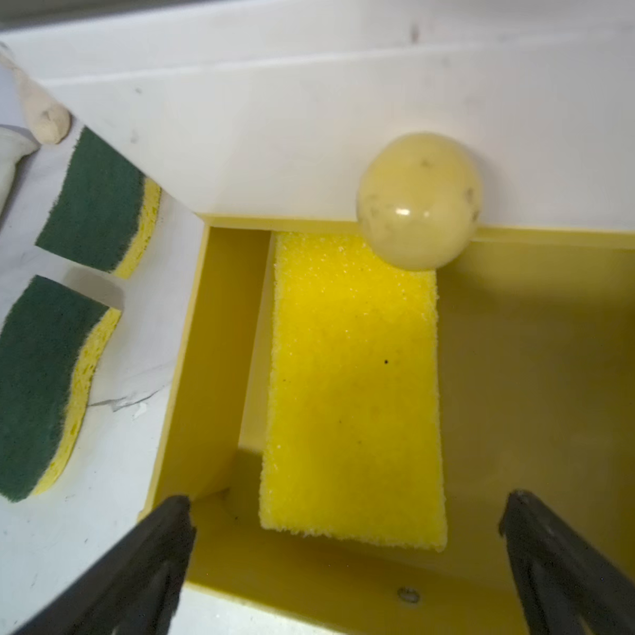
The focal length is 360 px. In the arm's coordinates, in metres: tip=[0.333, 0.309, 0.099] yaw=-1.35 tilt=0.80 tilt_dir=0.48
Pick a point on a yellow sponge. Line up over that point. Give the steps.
Yellow sponge: pixel (352, 455)
Where the gripper would land: (374, 489)
Error right in the image ≈ -0.008 m
Error up in the image ≈ 0.011 m
Image right, in the arm's axes = (cos(yaw), sin(yaw)) = (cos(-1.35), sin(-1.35)) = (0.219, -0.976)
Image up, in the arm's axes = (-sin(yaw), cos(yaw)) = (0.976, 0.219)
Move = error right * image right + error up * image up = -0.008 * (0.219, -0.976) + 0.011 * (0.976, 0.219) = (0.009, 0.010) m
New position = tip + move = (0.333, 0.309) + (0.009, 0.010) = (0.342, 0.319) m
Length of the move = sqrt(0.009^2 + 0.010^2) = 0.013 m
Lined up to begin with (within 0.02 m)? 0.013 < 0.02, so yes
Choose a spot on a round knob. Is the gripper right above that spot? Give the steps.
Round knob: pixel (419, 190)
Where the gripper would land: (374, 489)
Error right in the image ≈ 0.025 m
Error up in the image ≈ 0.064 m
Image right, in the arm's axes = (cos(yaw), sin(yaw)) = (cos(-1.35), sin(-1.35)) = (0.219, -0.976)
Image up, in the arm's axes = (-sin(yaw), cos(yaw)) = (0.976, 0.219)
Move = error right * image right + error up * image up = 0.025 * (0.219, -0.976) + 0.064 * (0.976, 0.219) = (0.068, -0.010) m
New position = tip + move = (0.333, 0.309) + (0.068, -0.010) = (0.401, 0.299) m
Length of the move = sqrt(0.068^2 + (-0.010)^2) = 0.069 m
Lined up (within 0.02 m)? 0.069 >= 0.02, so no
